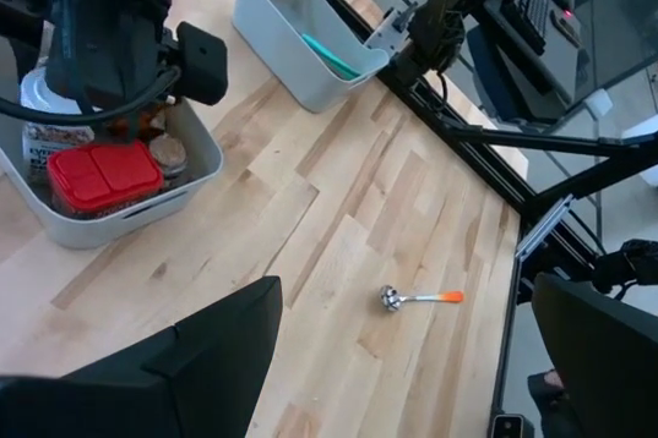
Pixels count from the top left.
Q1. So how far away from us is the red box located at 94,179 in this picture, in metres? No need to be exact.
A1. Estimated at 0.28 metres.

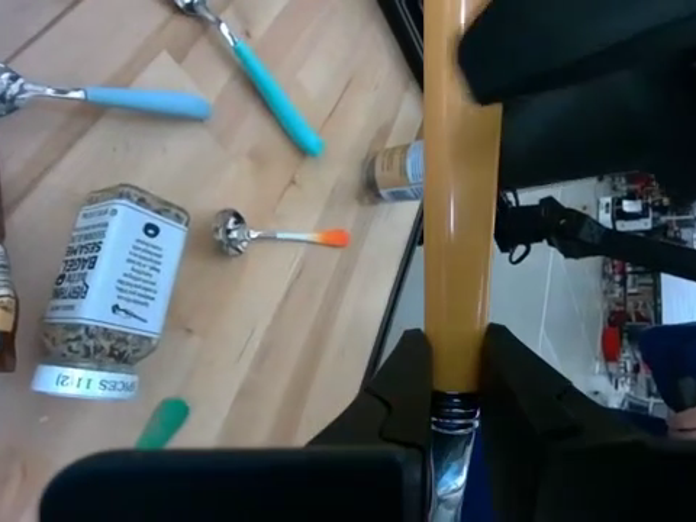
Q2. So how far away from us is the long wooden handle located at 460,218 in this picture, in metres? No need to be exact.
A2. Estimated at 0.10 metres.

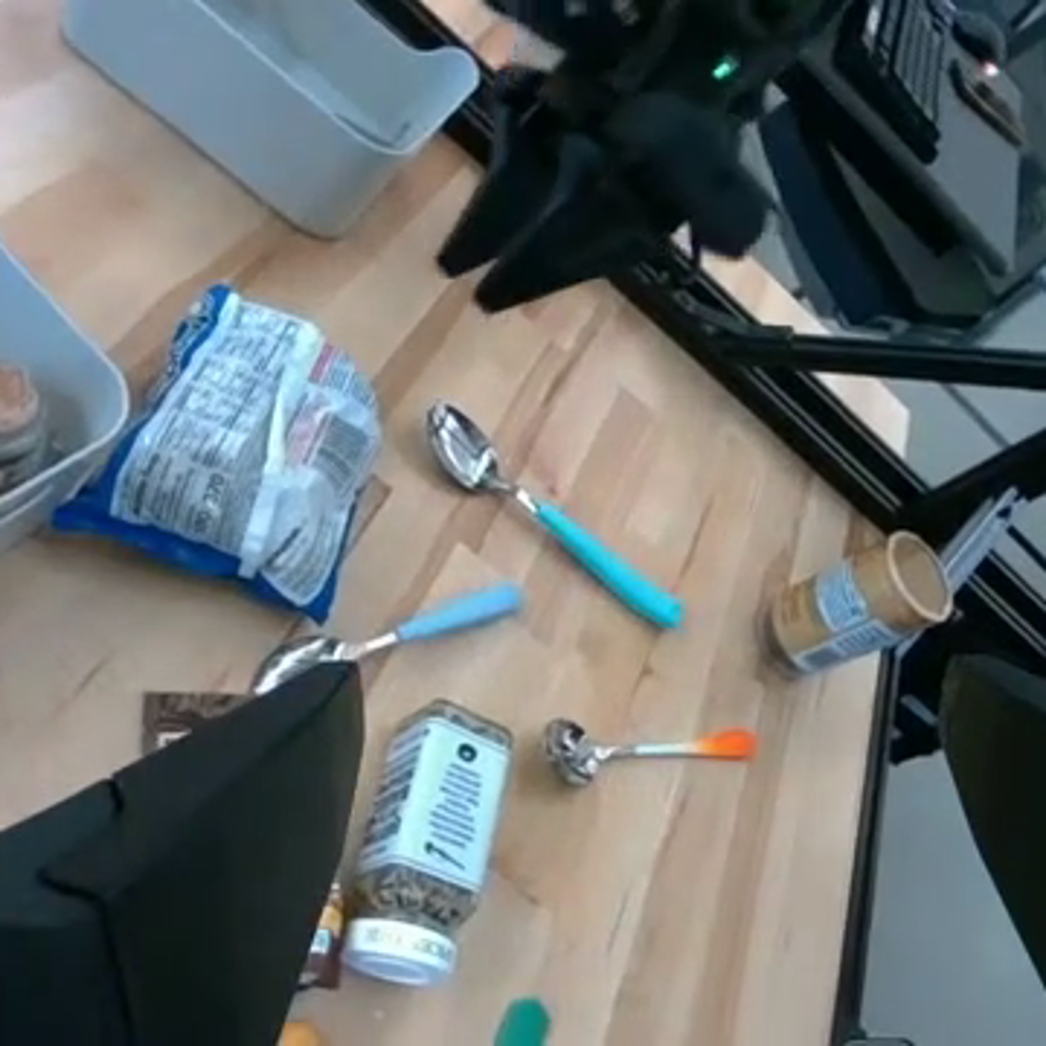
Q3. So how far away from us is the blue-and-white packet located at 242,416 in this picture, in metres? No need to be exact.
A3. Estimated at 0.40 metres.

